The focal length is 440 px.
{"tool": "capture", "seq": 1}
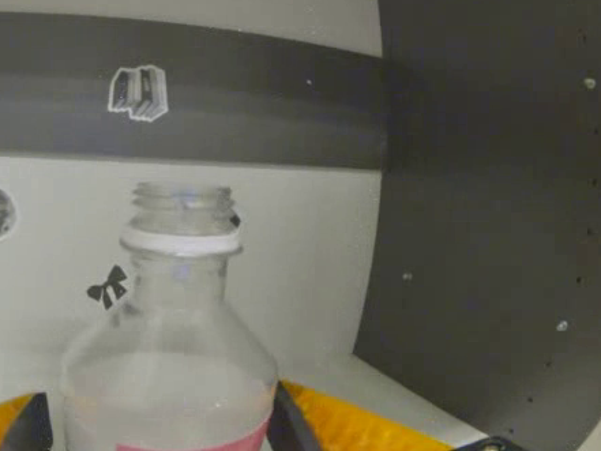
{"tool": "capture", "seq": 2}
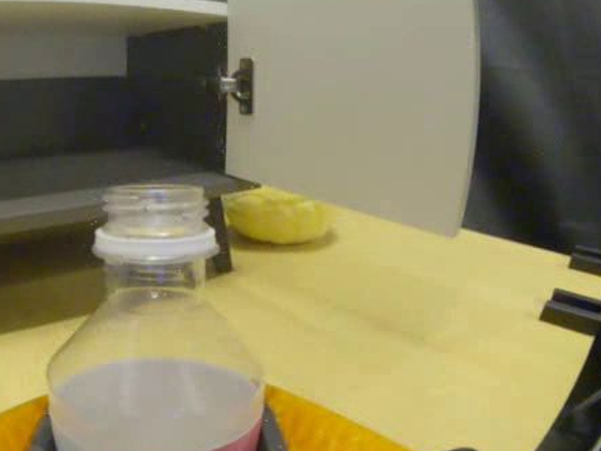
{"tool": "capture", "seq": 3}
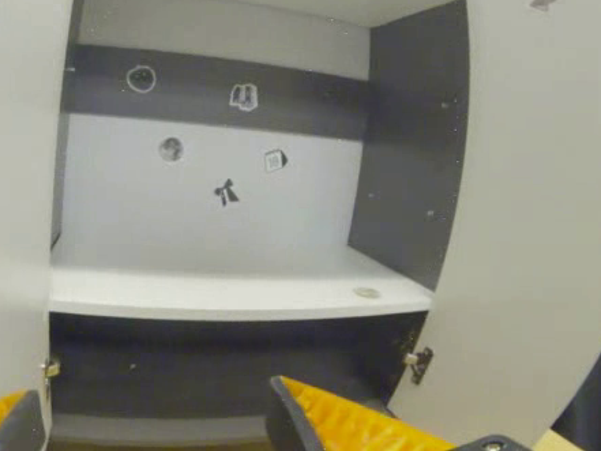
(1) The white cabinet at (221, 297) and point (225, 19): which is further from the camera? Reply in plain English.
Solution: Point (225, 19) is deeper.
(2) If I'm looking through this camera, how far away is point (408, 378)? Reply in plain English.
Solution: Approximately 58.7 cm.
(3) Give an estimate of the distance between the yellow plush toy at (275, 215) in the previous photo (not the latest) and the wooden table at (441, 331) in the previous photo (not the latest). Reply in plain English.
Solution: Roughly 26.8 cm in a straight line.
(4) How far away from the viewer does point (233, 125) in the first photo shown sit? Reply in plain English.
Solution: Roughly 32.4 cm.
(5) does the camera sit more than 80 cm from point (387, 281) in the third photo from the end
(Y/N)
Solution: N.
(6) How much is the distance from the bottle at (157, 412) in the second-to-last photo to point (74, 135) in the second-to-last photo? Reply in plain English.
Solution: I'd say 56.0 cm.
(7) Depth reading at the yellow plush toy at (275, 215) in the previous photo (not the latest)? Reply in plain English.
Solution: Around 56.7 cm.
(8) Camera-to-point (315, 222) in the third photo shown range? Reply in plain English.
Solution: Looks like 78.4 cm.
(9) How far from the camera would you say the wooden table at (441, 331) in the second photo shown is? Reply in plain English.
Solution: The depth is 44.7 cm.
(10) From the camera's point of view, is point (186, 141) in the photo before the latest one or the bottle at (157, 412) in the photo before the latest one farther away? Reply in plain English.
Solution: The more distant is point (186, 141) in the photo before the latest one.
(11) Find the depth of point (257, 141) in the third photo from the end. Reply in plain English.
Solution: 33.5 cm from the camera.
